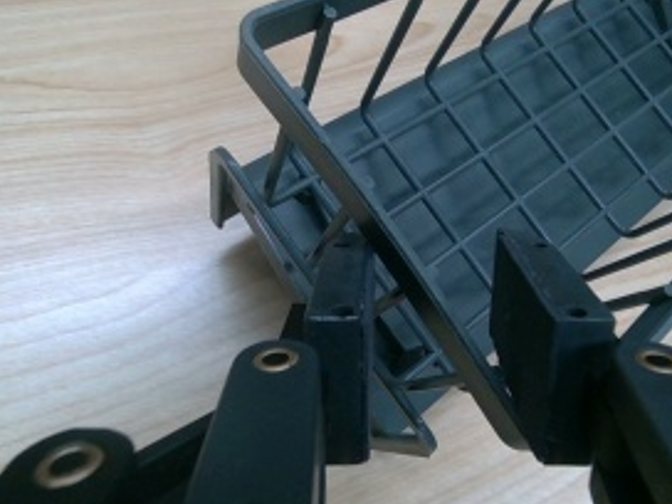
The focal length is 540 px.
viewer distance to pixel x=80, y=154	20.9 cm.
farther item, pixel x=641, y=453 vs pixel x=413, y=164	Pixel x=413, y=164.
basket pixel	x=552, y=159
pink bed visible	N.
